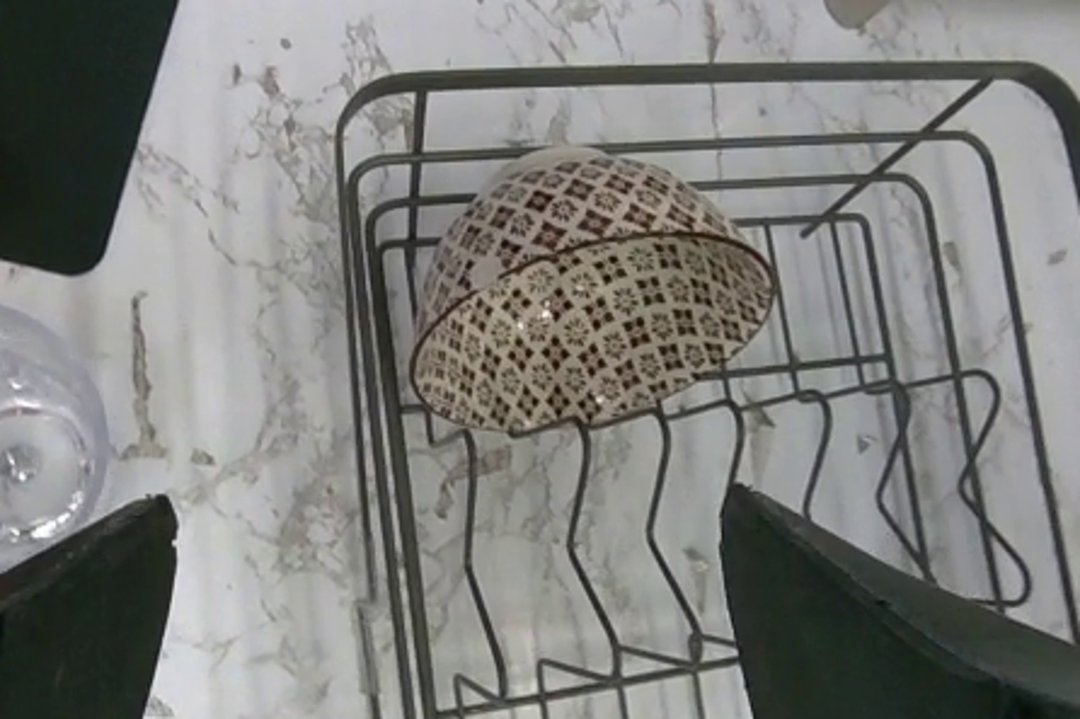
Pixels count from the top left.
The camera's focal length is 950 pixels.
**Distance, the dish rack at [935, 395] to the speckled beige-brown patterned bowl at [596, 286]? Give it in mm.**
221

**depth check: the speckled beige-brown patterned bowl at [596, 286] vs the dish rack at [935, 395], which is farther**
dish rack

**200mm: is the speckled beige-brown patterned bowl at [596, 286] wider than that?**
No

